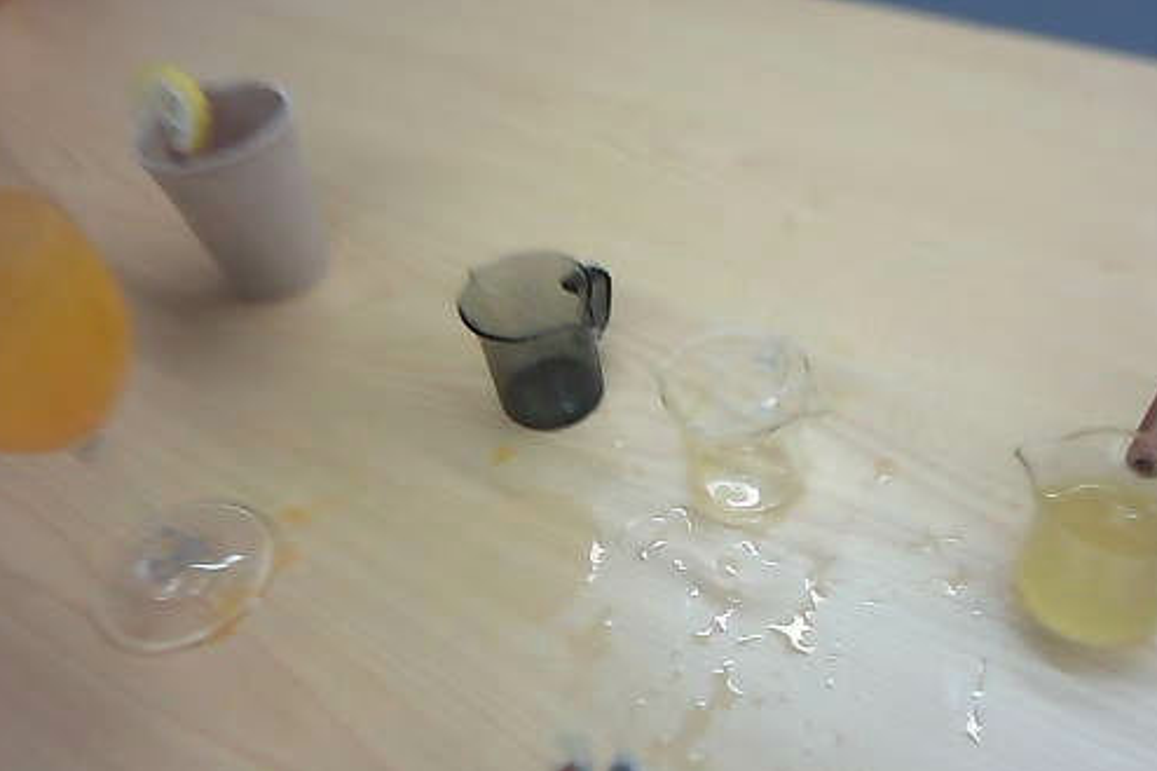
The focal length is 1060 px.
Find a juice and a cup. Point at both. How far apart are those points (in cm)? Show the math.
Juice: at (33, 303), depth ≈ 32.2 cm
Cup: at (247, 198), depth ≈ 51.4 cm
Offset across the image ≈ 6.5 cm
Depth offset = 51.4 − 32.2 = 19.2 cm
Distance = √(offset across the image² + depth offset²) = √(6.5² + 19.2²) = 20.3 cm
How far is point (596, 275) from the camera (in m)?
0.478
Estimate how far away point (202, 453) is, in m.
0.488
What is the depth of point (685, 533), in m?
0.436
